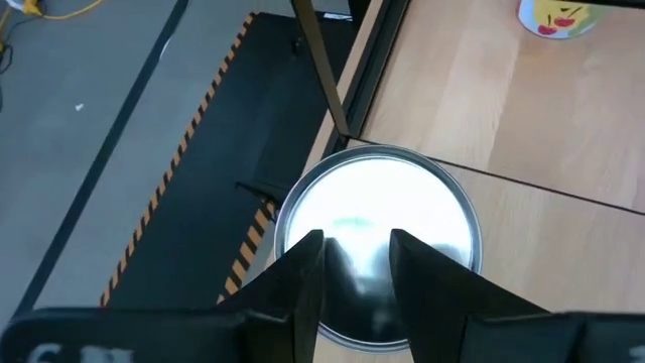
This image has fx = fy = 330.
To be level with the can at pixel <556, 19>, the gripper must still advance 0.18 m.
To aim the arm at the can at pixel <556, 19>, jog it 0.17 m to the right and 0.09 m up.
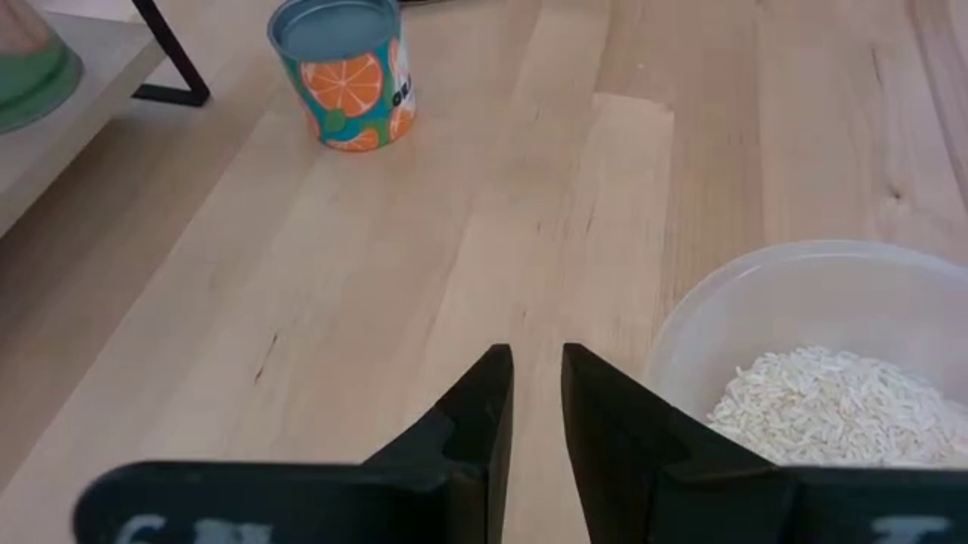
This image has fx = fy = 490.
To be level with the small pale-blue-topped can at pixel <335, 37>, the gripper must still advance 0.17 m.
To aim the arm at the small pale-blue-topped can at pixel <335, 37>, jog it 0.09 m to the left and 0.09 m up.
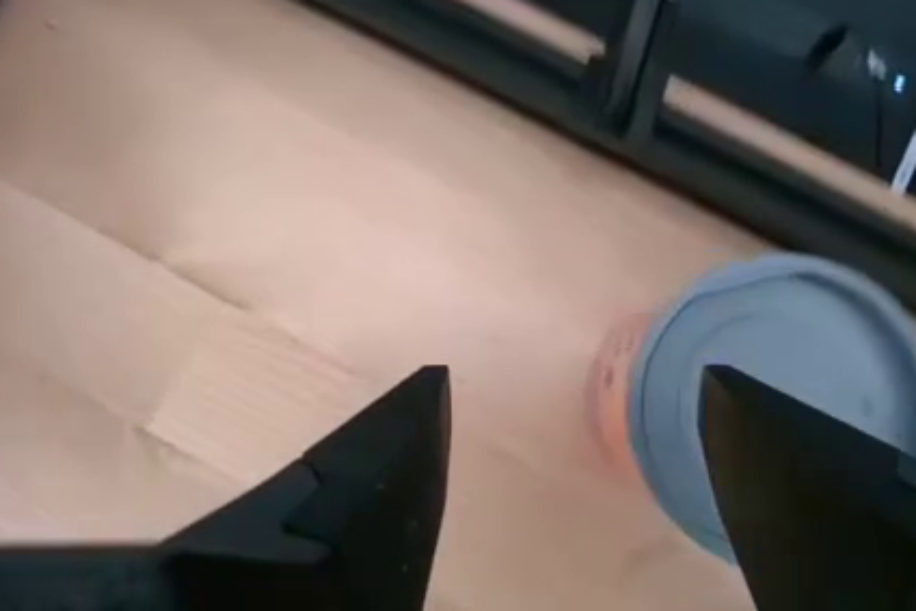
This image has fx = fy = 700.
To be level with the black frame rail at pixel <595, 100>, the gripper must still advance 0.12 m.
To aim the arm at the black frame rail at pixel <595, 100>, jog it 0.01 m to the right and 0.03 m up.
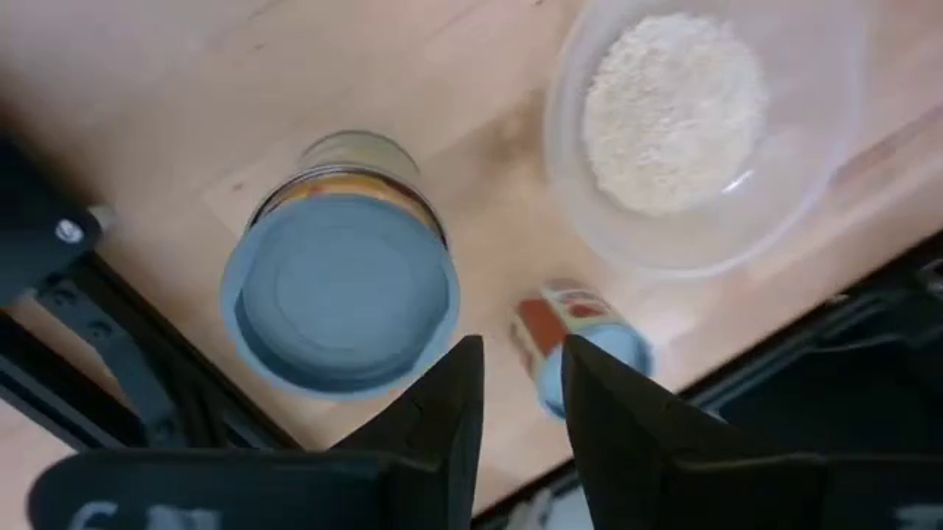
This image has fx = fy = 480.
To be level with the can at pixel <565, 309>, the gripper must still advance 0.13 m.
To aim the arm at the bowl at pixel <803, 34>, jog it 0.16 m to the right and 0.09 m up.
